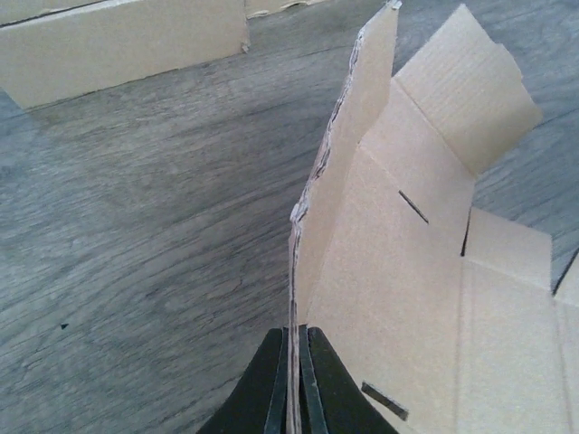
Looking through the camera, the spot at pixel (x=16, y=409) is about 182 millimetres away.
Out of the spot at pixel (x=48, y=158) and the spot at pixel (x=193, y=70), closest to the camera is the spot at pixel (x=48, y=158).
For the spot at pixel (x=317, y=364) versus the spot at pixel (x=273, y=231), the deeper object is the spot at pixel (x=273, y=231).
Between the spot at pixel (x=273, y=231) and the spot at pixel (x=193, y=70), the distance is 158 millimetres.
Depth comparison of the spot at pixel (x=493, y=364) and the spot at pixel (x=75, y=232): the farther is the spot at pixel (x=75, y=232).
